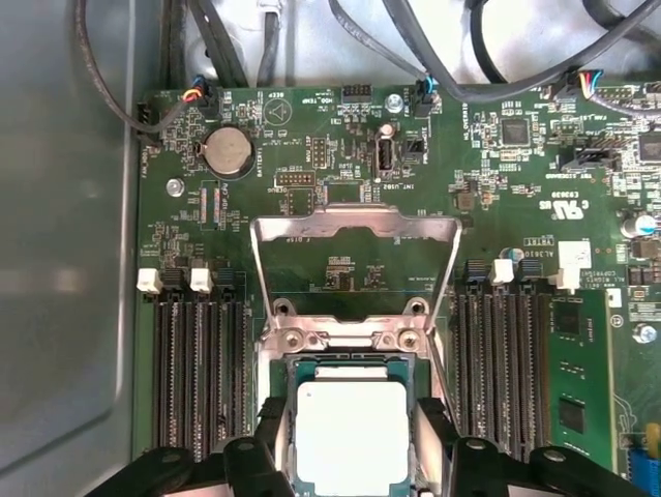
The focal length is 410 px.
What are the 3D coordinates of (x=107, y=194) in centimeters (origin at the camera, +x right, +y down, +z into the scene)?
(-8.6, -2.1, 15.8)

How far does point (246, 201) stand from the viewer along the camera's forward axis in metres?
0.175

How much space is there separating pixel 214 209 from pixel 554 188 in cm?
14.4

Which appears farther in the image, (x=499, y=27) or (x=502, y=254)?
(x=499, y=27)

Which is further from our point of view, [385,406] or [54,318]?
[385,406]

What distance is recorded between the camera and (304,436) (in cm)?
15.5

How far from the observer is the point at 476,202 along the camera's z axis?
0.173 metres

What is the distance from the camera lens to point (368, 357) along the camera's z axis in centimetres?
15.8

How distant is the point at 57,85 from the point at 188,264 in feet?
0.255

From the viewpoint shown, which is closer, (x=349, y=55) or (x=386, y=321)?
(x=386, y=321)

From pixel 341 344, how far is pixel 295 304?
0.025 metres

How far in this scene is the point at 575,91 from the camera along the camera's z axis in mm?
167

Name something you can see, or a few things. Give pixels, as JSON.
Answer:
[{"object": "cpu cover", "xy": [357, 222]}]

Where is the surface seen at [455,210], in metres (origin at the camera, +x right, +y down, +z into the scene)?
(0.053, -0.016, 0.173)

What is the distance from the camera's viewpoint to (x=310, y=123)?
0.583 ft

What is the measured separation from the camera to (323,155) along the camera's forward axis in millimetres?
176

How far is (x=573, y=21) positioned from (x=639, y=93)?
4.8cm

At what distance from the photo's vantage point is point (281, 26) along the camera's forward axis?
19.8 centimetres
